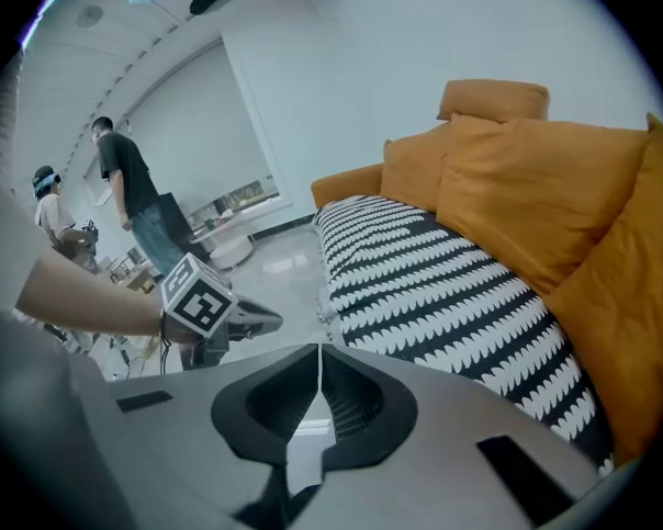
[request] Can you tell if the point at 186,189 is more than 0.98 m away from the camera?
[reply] yes
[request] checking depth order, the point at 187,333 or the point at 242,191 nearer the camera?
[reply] point at 187,333
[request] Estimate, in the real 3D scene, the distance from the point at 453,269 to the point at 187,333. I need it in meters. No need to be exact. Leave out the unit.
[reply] 0.5
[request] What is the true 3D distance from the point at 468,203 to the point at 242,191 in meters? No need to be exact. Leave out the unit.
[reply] 1.8
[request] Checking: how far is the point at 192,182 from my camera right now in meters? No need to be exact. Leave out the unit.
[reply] 1.3
